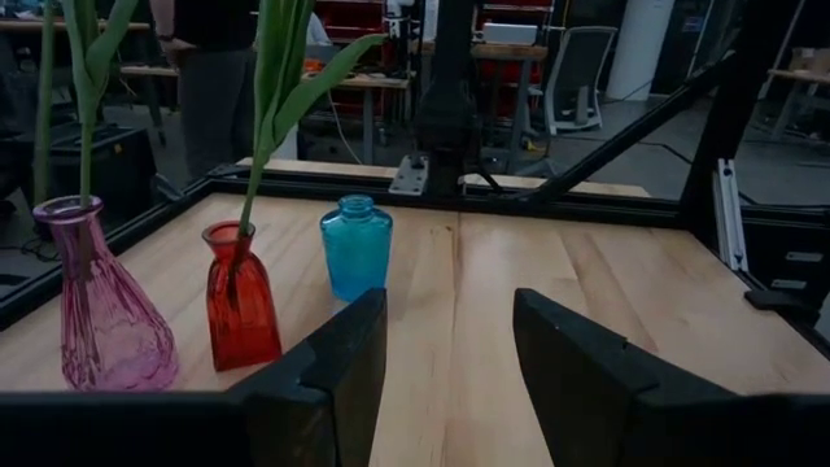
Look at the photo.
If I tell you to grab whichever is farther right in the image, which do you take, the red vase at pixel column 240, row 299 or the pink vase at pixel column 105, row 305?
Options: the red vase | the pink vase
the red vase
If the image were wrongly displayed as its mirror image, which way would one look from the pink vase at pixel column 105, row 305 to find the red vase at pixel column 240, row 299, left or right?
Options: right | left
left
